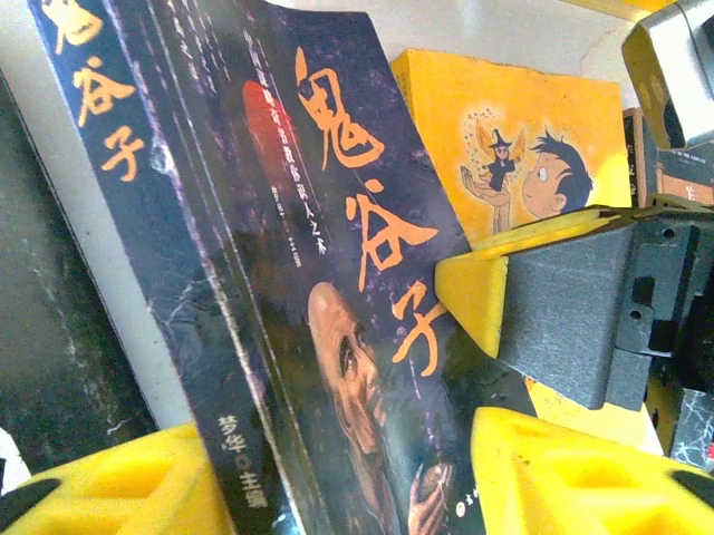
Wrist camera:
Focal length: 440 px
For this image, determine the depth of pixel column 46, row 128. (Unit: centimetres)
Roughly 12.7 cm from the viewpoint.
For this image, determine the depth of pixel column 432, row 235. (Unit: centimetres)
Roughly 17.3 cm from the viewpoint.
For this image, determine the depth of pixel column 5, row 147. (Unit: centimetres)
Roughly 10.8 cm from the viewpoint.
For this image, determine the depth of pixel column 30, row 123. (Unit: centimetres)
Roughly 12.5 cm from the viewpoint.
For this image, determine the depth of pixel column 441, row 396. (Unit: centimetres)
Roughly 15.8 cm from the viewpoint.
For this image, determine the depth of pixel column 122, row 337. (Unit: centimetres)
Roughly 13.4 cm from the viewpoint.
